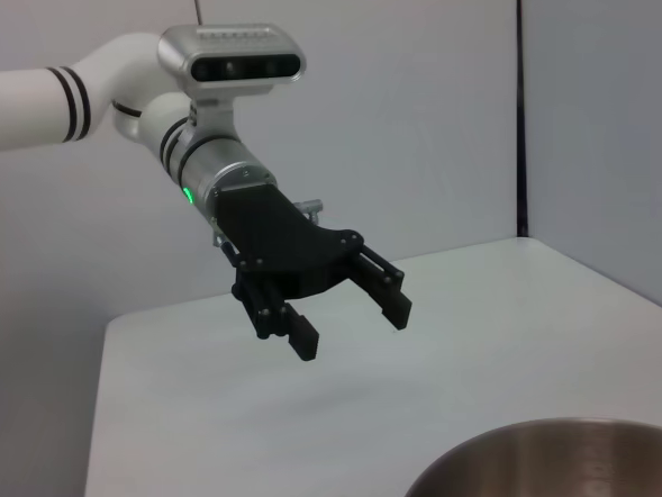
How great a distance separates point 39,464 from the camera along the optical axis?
91.1 cm

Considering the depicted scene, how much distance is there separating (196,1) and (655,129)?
0.514 m

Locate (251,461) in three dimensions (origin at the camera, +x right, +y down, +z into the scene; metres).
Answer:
(-0.065, 0.175, 0.561)

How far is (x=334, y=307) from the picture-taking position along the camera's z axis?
2.715 ft

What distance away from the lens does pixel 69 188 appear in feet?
2.662

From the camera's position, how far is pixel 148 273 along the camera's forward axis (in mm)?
868

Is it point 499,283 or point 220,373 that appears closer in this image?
point 220,373

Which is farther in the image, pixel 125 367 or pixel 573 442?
pixel 125 367

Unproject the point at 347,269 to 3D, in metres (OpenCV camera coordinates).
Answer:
(0.011, 0.014, 0.454)

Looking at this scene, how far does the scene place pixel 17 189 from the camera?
0.797 meters

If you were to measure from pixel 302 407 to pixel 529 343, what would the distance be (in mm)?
244

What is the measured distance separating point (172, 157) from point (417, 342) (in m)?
0.344

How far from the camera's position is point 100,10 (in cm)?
75.7

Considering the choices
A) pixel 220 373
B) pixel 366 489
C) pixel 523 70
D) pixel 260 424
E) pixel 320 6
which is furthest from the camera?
pixel 523 70

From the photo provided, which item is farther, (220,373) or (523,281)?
(523,281)

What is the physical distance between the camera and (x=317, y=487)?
1.712ft

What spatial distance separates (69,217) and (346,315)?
34.9 centimetres

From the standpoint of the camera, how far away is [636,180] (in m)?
0.733

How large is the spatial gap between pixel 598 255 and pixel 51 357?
692 mm

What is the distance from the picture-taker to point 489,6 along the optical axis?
86.6 centimetres

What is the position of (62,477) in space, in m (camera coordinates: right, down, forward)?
(-0.358, 0.305, 0.924)

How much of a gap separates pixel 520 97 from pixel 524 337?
0.368 meters

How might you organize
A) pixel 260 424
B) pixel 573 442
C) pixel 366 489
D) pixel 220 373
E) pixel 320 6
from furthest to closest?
pixel 320 6 > pixel 220 373 > pixel 260 424 > pixel 366 489 > pixel 573 442
